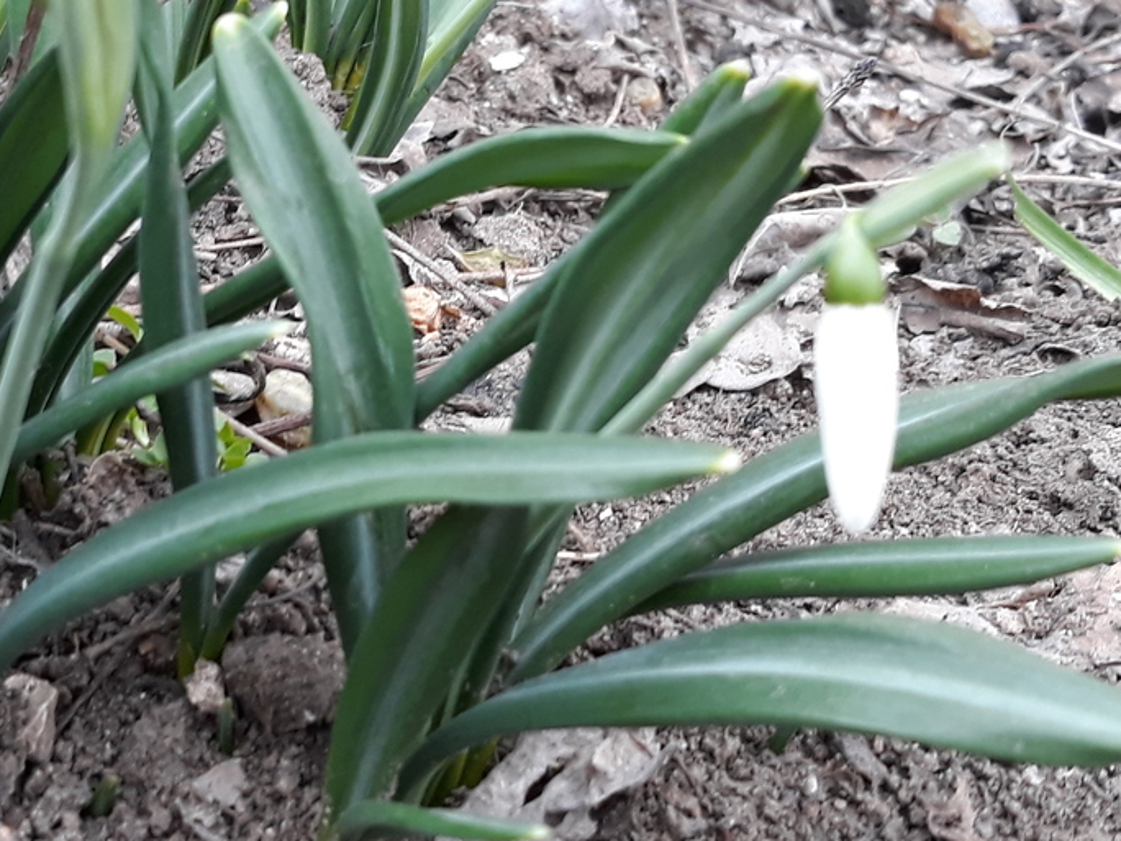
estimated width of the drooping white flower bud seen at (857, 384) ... 0.3 inches.
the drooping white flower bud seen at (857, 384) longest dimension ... 1.1 inches.
